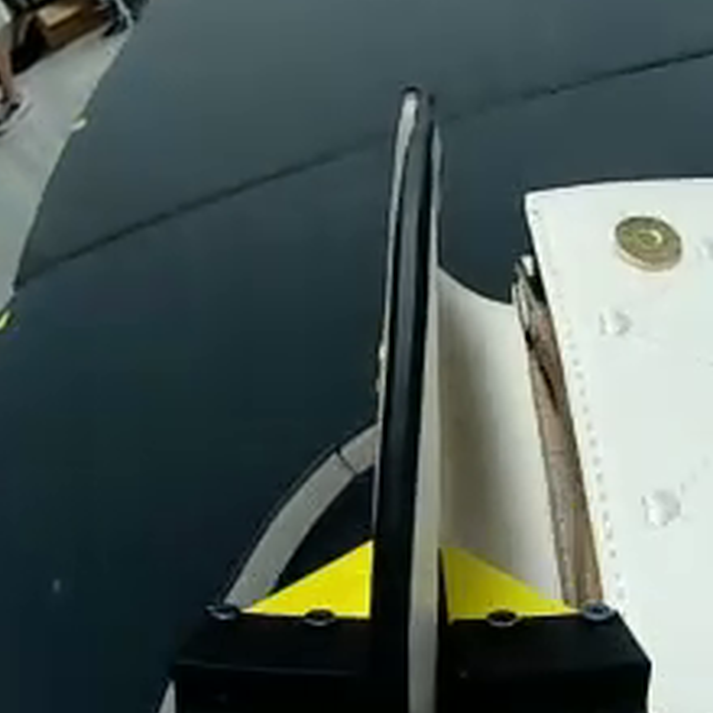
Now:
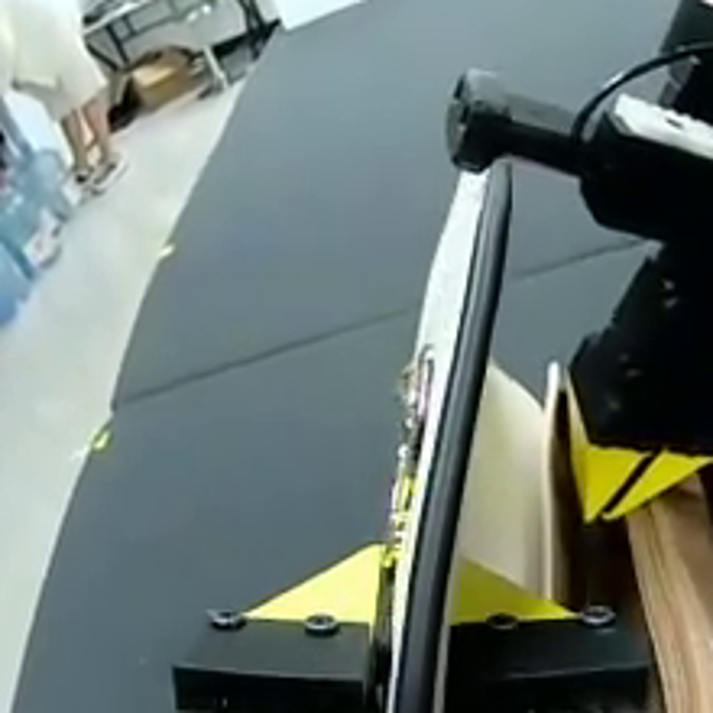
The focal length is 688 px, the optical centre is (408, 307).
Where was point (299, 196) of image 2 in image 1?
[232, 59]
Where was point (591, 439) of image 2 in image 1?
moved
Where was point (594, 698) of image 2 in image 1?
on the gripper
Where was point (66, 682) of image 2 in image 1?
out of view
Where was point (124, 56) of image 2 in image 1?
out of view
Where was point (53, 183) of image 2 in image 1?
out of view
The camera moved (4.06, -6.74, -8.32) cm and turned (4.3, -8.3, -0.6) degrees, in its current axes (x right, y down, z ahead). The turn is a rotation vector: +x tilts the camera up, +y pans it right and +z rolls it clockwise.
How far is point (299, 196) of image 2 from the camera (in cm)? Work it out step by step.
In image 1: (232, 59)
Lens distortion: too large to triangulate
Depth by eye: about 70.5 cm
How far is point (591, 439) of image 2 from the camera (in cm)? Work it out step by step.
In image 1: it moved, so can't triangulate
Depth by eye: about 16.9 cm
